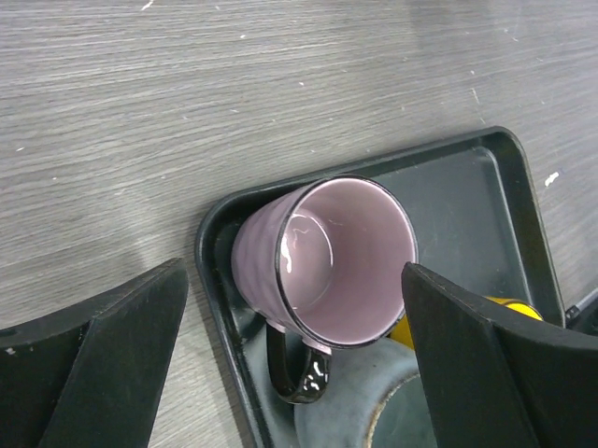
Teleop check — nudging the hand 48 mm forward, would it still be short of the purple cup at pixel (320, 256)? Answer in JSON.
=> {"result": true}
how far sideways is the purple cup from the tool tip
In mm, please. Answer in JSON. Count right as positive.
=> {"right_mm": 18}
